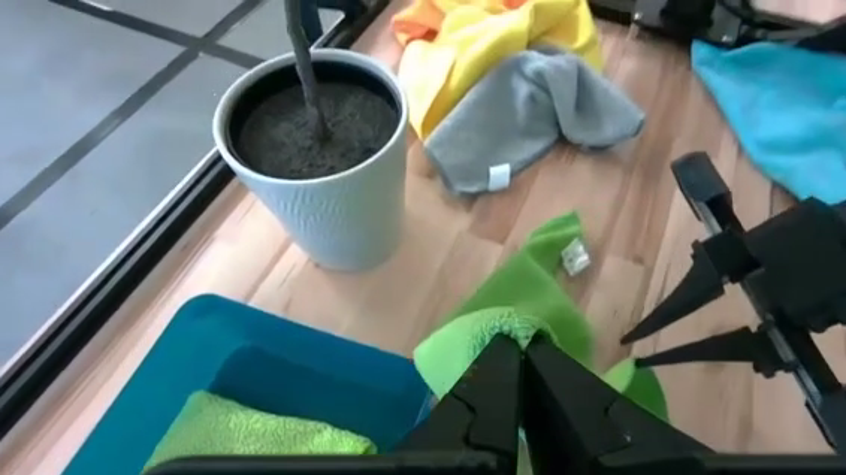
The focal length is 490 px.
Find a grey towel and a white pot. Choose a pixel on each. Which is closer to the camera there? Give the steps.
Grey towel: at (543, 97), depth: about 49.9 cm
White pot: at (340, 209), depth: about 33.4 cm
Comparison: 33.4 < 49.9
Closer: white pot
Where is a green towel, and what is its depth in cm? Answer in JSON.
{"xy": [220, 427], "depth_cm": 33.7}
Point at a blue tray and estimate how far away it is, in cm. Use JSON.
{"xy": [230, 351], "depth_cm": 38.6}
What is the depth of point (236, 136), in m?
0.342
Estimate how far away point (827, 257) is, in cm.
24.5
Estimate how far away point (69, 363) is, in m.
0.378
